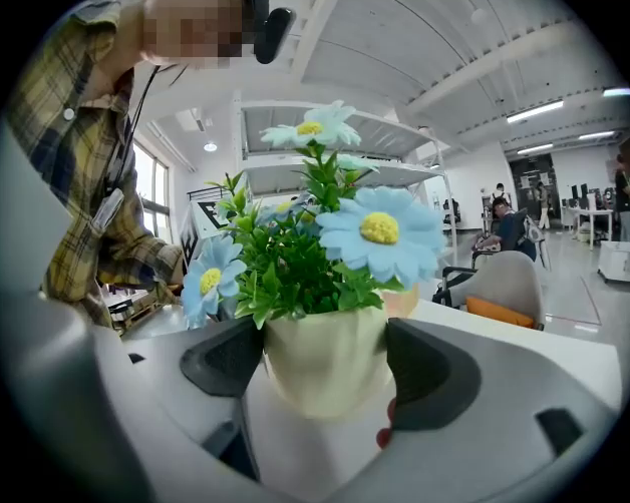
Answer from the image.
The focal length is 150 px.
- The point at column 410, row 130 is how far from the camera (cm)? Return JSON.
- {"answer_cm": 127}
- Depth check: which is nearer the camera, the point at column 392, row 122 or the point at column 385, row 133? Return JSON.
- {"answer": "point at column 392, row 122"}
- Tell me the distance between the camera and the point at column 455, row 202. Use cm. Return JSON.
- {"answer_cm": 342}
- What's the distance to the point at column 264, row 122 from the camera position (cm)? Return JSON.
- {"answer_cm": 96}
